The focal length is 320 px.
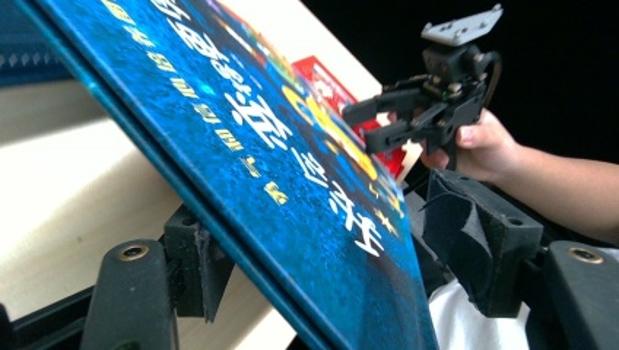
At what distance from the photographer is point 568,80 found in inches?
40.24

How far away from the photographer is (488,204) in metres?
0.080

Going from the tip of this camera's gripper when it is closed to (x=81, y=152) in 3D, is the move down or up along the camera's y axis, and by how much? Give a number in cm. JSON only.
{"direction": "up", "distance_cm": 2.3}

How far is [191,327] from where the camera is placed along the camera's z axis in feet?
0.608

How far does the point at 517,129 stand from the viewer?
1.148 meters

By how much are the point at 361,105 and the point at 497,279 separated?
28.2 centimetres

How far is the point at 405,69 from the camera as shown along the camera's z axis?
1.266 metres

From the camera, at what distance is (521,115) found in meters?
1.125

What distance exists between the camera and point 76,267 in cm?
17.2

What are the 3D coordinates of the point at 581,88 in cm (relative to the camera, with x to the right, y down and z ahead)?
(87.8, -28.1, 101.2)

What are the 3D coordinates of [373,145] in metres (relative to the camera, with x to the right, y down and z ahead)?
(0.058, -0.028, 0.290)

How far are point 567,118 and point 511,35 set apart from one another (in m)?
0.340

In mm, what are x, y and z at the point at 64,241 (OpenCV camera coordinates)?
(-137, 37, 176)

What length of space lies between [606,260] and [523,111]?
4.236 ft

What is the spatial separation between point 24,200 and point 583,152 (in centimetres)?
142.9

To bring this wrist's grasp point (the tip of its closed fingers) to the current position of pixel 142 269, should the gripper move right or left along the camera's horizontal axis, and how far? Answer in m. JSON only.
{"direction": "left", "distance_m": 0.042}

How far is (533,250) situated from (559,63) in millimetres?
1269

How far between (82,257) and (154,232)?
40 millimetres

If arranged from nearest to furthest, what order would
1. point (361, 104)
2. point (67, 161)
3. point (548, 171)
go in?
point (67, 161) < point (361, 104) < point (548, 171)

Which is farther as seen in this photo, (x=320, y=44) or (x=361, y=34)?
(x=361, y=34)

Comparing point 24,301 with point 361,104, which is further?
point 361,104

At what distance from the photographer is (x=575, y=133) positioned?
3.505ft

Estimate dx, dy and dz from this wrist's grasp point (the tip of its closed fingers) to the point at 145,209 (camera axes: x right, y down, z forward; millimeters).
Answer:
(-119, 15, 98)

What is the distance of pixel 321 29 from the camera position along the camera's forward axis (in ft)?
1.922

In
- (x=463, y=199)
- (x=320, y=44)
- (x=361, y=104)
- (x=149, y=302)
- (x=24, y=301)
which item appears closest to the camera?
(x=149, y=302)

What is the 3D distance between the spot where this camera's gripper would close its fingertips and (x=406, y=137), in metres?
0.201
